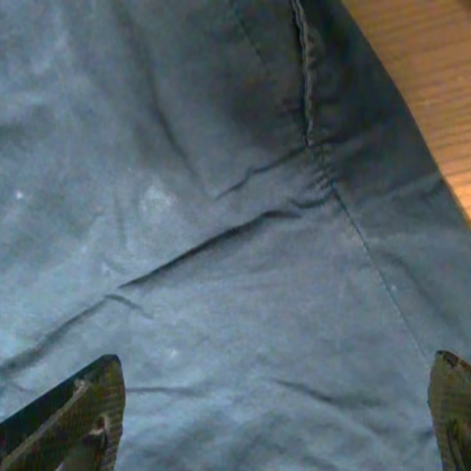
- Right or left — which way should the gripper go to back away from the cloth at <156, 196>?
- Right
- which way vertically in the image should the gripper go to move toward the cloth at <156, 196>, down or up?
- Up
